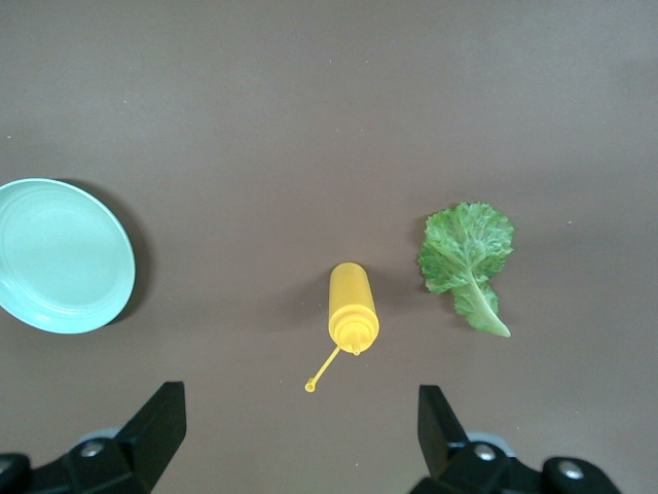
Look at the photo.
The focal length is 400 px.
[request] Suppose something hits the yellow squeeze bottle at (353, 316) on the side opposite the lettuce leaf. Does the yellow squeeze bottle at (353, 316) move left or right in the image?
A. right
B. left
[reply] A
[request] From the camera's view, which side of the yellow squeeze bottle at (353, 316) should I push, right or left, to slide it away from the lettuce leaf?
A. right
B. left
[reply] A
